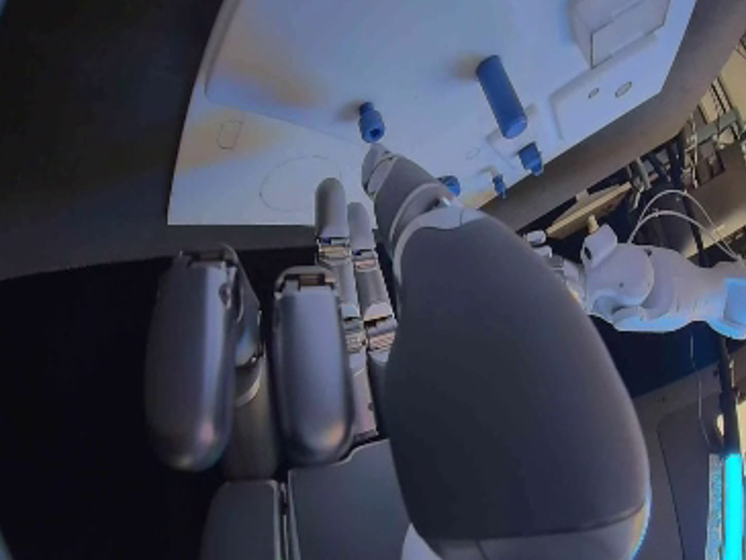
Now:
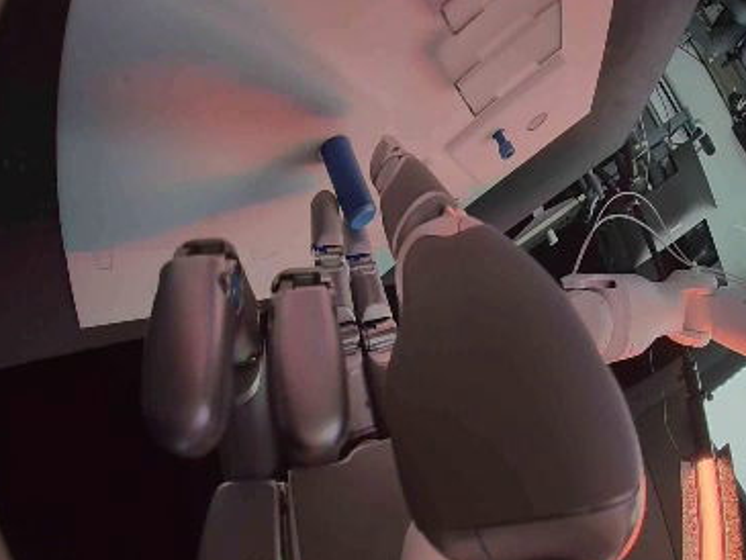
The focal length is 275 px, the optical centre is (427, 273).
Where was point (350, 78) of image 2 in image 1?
[515, 9]
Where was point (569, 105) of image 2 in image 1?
[648, 80]
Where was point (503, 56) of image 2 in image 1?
[623, 22]
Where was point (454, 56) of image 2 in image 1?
[593, 13]
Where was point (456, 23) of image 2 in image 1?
out of view
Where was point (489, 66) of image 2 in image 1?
[613, 28]
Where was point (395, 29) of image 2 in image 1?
out of view
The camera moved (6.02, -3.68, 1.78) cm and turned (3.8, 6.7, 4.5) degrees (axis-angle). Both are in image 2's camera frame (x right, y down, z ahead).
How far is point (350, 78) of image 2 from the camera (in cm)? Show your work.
Same point in image 1: (515, 9)
Lens distortion: too large to triangulate
Estimated depth ≈ 11.3 cm
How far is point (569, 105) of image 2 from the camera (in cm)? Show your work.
Same point in image 1: (648, 80)
Lens distortion: too large to triangulate
Estimated depth ≈ 23.3 cm
